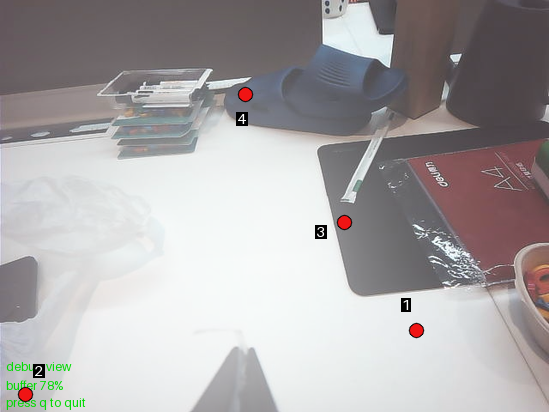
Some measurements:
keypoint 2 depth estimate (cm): 36
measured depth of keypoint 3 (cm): 48
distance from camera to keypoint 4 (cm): 69
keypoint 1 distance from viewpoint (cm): 37
